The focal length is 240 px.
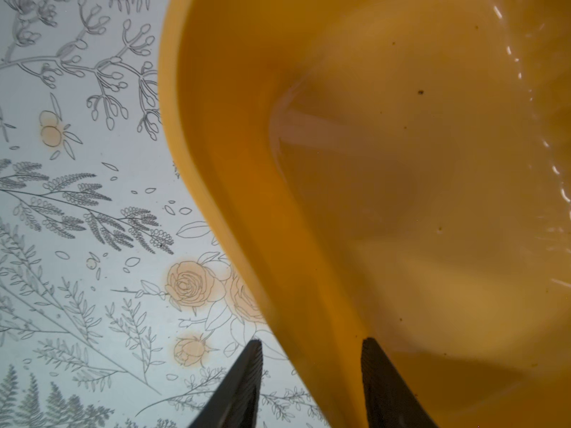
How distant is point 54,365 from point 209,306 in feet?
0.337

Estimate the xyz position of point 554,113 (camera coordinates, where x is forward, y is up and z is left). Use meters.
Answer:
(0.104, 0.046, -0.131)

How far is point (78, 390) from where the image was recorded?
0.162m

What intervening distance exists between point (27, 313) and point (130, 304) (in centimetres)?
6.1

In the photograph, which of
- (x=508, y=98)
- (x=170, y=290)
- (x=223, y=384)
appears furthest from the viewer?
(x=170, y=290)

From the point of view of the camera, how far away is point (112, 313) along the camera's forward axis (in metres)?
0.154

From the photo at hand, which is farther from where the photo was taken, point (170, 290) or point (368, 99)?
point (170, 290)

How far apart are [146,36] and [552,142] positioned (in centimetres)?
21.3

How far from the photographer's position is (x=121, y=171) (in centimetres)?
14.2

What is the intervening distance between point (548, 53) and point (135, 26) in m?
0.202

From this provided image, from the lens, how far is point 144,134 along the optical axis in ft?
0.455

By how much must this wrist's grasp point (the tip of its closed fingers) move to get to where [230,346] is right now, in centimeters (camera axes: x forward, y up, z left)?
(5.5, -2.4, 4.3)

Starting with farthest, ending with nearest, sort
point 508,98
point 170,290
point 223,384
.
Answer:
point 170,290, point 508,98, point 223,384

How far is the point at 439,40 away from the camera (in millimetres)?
112

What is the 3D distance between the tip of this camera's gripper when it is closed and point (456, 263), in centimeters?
9.0

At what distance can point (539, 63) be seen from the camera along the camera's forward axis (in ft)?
0.339

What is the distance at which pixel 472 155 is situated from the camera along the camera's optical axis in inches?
4.50

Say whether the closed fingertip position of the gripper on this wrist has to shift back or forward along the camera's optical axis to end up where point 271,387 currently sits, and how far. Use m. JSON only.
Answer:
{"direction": "forward", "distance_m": 0.056}

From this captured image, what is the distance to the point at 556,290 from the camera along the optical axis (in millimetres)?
114

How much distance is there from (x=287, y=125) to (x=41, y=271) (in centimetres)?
16.3

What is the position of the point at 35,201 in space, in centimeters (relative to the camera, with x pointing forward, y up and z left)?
(14.9, 0.7, 13.8)

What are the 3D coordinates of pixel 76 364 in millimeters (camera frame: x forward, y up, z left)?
(160, -86, 127)

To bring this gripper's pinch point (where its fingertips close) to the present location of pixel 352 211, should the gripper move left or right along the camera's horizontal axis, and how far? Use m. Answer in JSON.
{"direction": "right", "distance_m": 0.026}

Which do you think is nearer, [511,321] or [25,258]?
[511,321]

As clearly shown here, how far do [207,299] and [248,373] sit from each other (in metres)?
0.076

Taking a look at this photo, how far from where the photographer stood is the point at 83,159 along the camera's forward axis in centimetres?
14.4

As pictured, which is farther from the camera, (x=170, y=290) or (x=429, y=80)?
(x=170, y=290)
